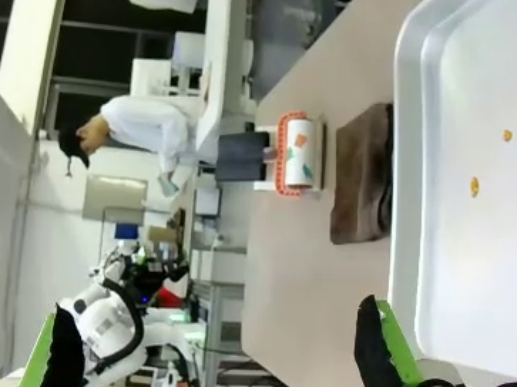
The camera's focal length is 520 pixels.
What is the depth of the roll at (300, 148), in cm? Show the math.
Physical size ≈ 10.6 cm
Edges: (299, 187), (301, 119)
Size in pixels = √((301 − 299)² + (187 − 119)²) = 68 px
Distance = focal length × physical size ÷ size in pixels = 520 × 10.6 ÷ 68 = 81.1 cm
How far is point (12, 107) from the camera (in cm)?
604.9
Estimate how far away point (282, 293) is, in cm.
92.1
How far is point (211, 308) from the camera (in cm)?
242.2
